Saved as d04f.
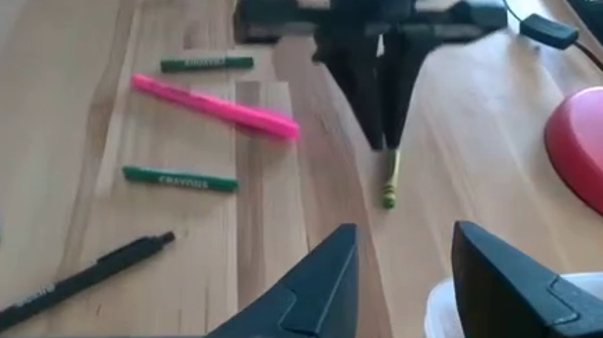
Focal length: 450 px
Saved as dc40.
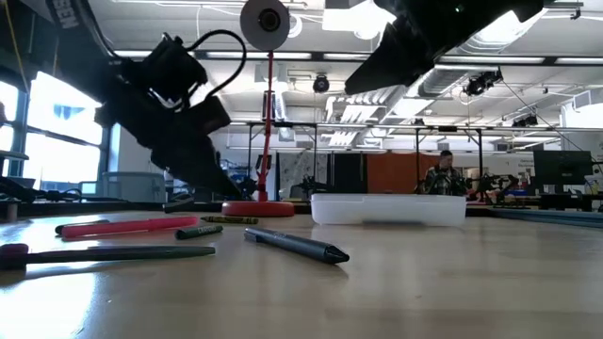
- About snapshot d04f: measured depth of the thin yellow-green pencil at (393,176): 12.9 inches
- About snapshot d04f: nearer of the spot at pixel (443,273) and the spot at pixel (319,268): the spot at pixel (319,268)
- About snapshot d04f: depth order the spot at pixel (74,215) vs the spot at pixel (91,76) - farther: the spot at pixel (91,76)
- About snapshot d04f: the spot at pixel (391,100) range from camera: 11.6 inches
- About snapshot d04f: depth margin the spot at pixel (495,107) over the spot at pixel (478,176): 2.0 inches
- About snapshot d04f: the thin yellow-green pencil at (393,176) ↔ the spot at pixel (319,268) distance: 10.1 inches
